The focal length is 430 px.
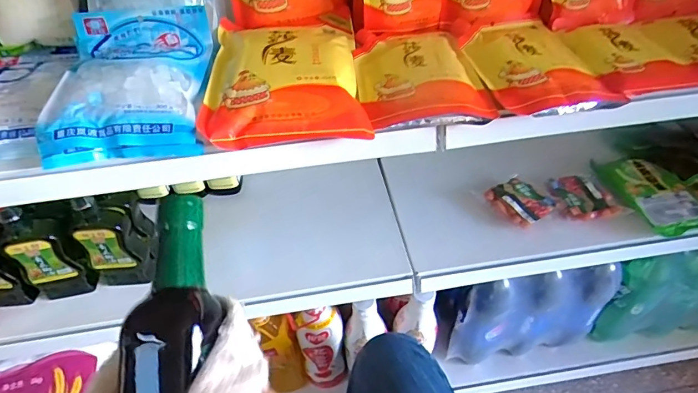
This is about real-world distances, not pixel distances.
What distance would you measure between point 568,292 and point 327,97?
0.681 meters

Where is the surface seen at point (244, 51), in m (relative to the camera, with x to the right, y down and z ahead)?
(-0.128, -0.178, 0.528)

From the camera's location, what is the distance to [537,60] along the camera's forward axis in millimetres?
524

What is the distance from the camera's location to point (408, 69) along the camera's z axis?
20.31 inches

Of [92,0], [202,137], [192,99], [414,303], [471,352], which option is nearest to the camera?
[202,137]

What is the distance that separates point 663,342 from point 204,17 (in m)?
1.210

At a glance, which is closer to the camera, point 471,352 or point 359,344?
point 359,344

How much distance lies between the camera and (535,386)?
3.605ft

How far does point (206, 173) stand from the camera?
82.3cm

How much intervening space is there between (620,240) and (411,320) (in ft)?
1.308

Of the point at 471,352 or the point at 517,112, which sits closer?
the point at 517,112

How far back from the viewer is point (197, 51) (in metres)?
0.528

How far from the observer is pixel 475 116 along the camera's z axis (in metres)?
0.468

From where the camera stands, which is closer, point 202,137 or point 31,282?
point 202,137

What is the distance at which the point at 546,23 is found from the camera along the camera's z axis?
2.080 ft

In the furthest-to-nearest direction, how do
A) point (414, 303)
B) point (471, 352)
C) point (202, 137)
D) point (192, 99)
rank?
point (471, 352) → point (414, 303) → point (192, 99) → point (202, 137)

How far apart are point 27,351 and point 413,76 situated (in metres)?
0.760

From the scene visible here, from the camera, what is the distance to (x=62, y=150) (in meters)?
0.416

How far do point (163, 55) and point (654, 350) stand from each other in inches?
48.23

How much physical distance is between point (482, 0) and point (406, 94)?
0.754 ft

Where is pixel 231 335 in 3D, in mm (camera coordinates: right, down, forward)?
(-78, 93, 287)

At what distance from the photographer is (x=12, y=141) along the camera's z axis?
17.45 inches

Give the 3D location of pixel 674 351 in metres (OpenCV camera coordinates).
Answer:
(0.806, 0.382, 1.062)
